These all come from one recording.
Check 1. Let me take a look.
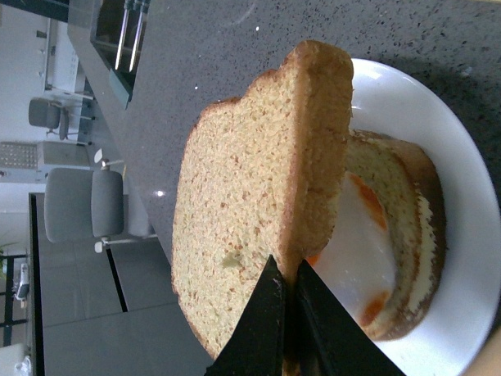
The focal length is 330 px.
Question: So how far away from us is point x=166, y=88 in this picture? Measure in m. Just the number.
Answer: 0.490

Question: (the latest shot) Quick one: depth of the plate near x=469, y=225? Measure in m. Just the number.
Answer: 0.133

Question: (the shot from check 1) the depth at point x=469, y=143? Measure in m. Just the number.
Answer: 0.130

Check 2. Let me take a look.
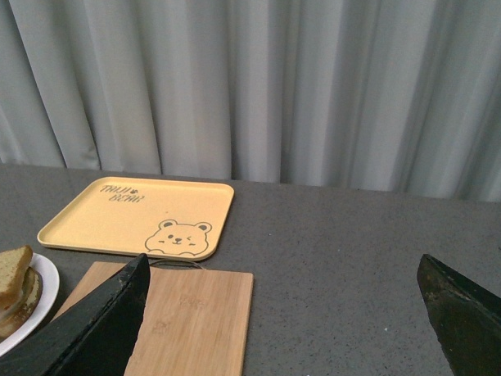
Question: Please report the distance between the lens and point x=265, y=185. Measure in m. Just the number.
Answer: 0.704

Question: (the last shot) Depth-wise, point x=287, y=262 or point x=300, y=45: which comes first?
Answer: point x=287, y=262

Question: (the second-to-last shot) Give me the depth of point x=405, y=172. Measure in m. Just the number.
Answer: 0.133

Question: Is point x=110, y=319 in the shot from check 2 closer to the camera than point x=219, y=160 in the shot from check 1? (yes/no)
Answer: Yes.

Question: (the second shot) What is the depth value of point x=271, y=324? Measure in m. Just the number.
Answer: 0.402

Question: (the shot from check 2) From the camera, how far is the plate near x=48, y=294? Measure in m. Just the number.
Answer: 0.420

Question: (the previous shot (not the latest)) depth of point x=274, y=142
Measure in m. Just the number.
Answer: 0.099

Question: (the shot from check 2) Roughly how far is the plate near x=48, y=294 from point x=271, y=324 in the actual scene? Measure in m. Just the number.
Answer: 0.291

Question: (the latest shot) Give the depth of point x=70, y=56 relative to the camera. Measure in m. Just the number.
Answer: 0.647

